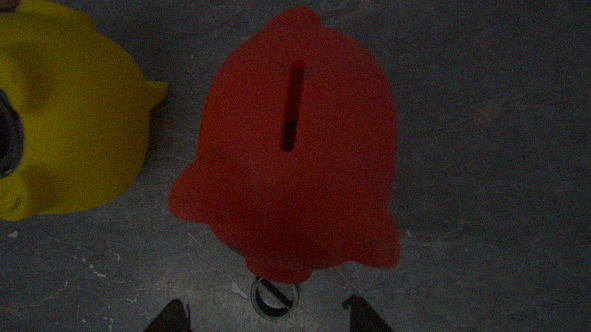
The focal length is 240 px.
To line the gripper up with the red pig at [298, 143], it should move 1.1 centimetres right and 5.7 centimetres up.
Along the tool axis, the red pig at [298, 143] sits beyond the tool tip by 1.9 centimetres.
